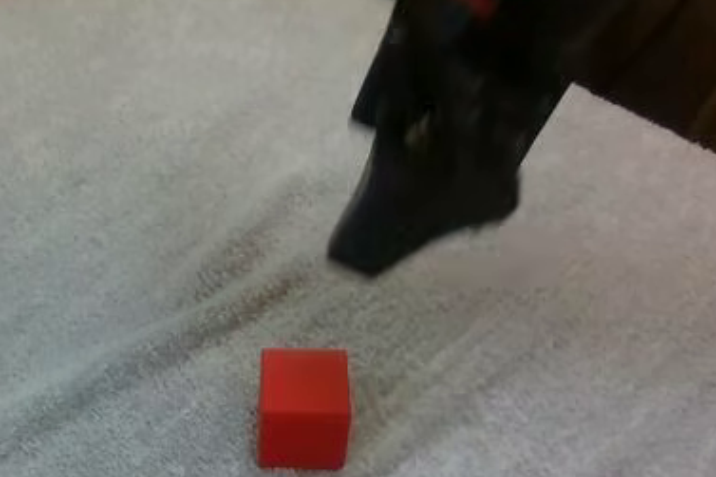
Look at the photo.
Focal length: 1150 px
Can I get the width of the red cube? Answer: approx. 42 mm
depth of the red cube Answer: approx. 521 mm
